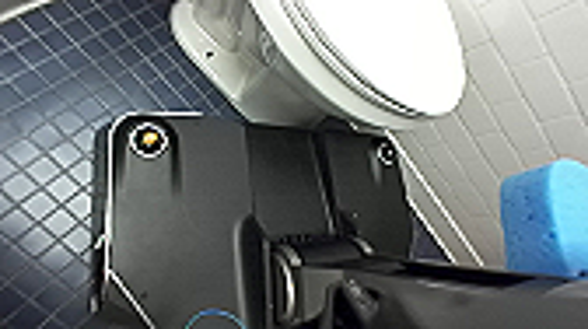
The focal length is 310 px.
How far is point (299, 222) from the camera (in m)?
0.63
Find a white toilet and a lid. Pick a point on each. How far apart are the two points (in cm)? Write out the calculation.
White toilet: pixel (355, 61), depth ~ 49.8 cm
Lid: pixel (383, 40), depth ~ 53.8 cm
Gap in the image plane ~ 7.6 cm
Depth gap = 53.8 - 49.8 = 4.0 cm
Distance = sqrt(gap in the image plane**2 + depth gap**2) = sqrt(7.6**2 + 4.0**2) = 8.6 cm
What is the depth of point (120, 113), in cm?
74.9
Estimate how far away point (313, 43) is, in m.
0.50
